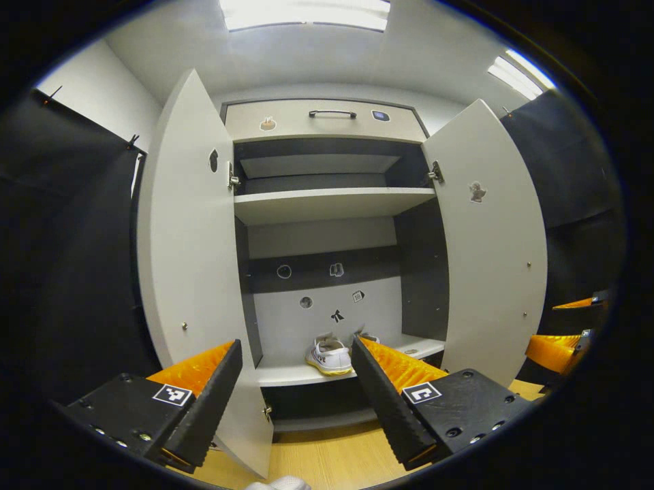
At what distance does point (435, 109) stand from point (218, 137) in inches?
81.15

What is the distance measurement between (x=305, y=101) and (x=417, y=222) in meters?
0.473

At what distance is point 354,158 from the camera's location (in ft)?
1.874

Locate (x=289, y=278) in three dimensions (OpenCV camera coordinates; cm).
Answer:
(-11.2, 11.3, 63.6)

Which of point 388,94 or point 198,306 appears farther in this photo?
point 388,94

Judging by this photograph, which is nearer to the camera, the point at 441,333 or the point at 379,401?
the point at 379,401

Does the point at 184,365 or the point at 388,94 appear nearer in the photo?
the point at 184,365

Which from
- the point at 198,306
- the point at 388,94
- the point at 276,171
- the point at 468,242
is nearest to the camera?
the point at 198,306

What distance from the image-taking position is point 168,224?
0.493ft

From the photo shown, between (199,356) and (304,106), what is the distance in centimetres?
56.4

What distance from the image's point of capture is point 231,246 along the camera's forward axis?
0.361 meters

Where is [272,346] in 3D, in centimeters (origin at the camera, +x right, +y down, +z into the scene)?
(-16.4, 36.2, 60.1)

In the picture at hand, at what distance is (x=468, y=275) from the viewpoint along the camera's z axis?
1.299ft

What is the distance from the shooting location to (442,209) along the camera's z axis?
1.501ft

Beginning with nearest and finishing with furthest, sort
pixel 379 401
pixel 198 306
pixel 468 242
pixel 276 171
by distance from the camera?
1. pixel 379 401
2. pixel 198 306
3. pixel 468 242
4. pixel 276 171

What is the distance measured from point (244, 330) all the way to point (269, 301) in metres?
0.264

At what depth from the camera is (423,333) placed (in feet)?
1.842

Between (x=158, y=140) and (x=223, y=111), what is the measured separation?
0.375 m

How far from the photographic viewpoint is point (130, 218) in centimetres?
65.4

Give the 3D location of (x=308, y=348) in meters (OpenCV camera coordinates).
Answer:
(-0.051, 0.372, 0.619)

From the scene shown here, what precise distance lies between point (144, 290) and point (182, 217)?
9.4 cm

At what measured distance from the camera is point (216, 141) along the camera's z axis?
284mm

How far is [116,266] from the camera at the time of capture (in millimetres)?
547
